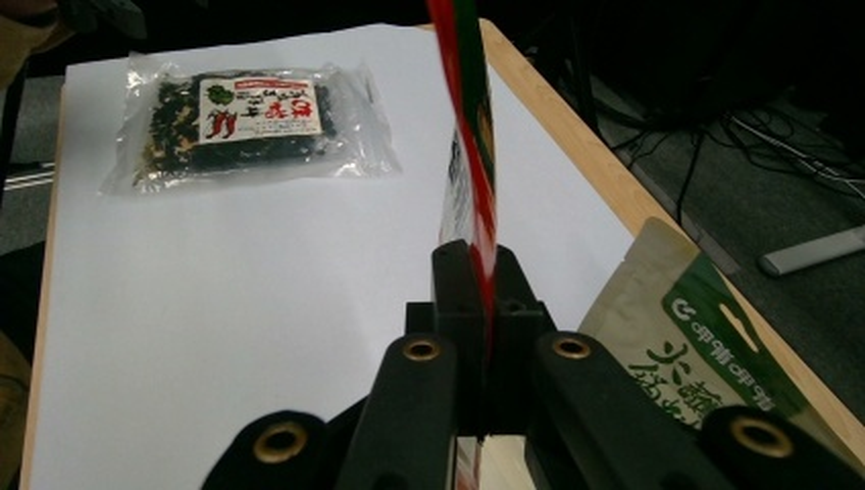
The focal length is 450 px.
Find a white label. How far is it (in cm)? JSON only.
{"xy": [253, 107], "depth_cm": 47.5}
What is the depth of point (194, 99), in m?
0.471
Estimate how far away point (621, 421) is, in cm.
5.5
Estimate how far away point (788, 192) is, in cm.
150.4
